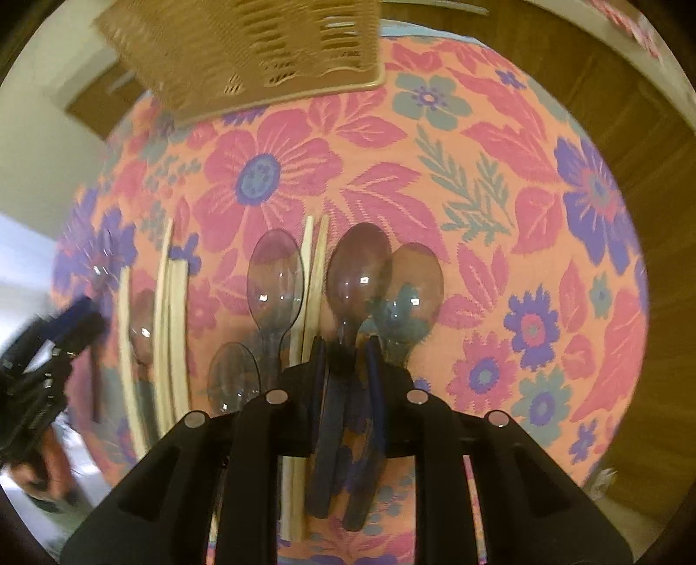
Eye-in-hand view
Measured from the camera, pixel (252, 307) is 13.5 centimetres away.
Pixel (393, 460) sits 11.5 centimetres from the camera.
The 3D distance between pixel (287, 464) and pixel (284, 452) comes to 7.3 centimetres.
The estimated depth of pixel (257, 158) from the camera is 15.4 centimetres.
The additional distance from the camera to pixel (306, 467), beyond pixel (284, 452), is 5.2 centimetres.
